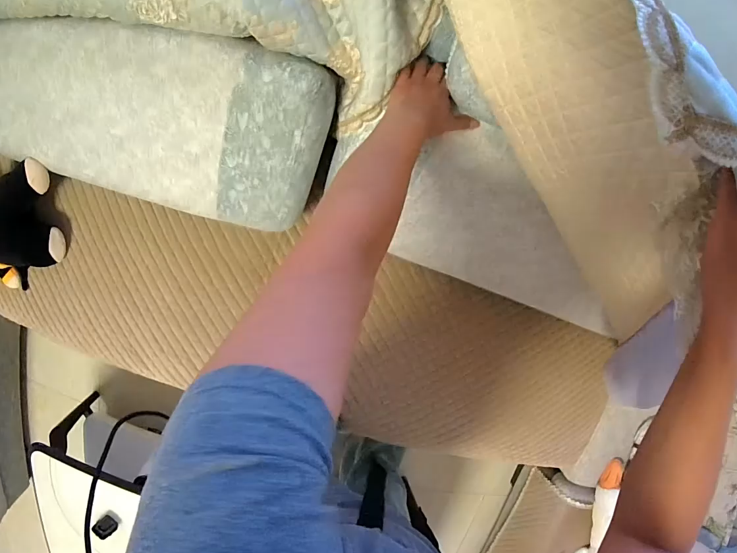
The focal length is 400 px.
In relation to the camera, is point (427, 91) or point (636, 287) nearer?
point (636, 287)

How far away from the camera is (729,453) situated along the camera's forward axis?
84.2 centimetres

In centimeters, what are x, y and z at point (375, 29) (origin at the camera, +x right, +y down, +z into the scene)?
(-0.1, -32.4, 45.8)

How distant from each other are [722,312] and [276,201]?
0.630m

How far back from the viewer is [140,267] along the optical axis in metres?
0.785

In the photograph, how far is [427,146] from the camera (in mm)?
584

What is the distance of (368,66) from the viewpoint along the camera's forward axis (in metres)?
0.498

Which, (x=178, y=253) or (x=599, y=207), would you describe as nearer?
(x=599, y=207)

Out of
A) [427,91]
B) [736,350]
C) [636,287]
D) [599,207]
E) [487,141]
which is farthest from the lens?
[487,141]

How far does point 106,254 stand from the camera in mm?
770

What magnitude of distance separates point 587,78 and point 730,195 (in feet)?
0.556

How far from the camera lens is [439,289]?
883 millimetres

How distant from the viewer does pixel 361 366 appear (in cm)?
85.6

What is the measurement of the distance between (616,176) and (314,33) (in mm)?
407

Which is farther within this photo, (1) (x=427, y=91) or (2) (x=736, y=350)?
(1) (x=427, y=91)

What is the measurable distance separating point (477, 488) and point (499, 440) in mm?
751

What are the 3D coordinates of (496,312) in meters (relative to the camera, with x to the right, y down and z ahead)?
(0.297, 0.082, 0.902)

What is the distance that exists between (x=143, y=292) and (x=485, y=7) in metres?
0.822

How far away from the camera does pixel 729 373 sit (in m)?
0.193

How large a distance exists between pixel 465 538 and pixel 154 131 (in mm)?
1869

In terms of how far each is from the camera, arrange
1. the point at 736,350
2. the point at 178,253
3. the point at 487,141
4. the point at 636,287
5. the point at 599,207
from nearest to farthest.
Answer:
1. the point at 736,350
2. the point at 599,207
3. the point at 636,287
4. the point at 487,141
5. the point at 178,253

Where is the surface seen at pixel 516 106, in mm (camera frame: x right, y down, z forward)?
(148, -180, 375)

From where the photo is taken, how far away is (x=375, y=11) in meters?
0.441
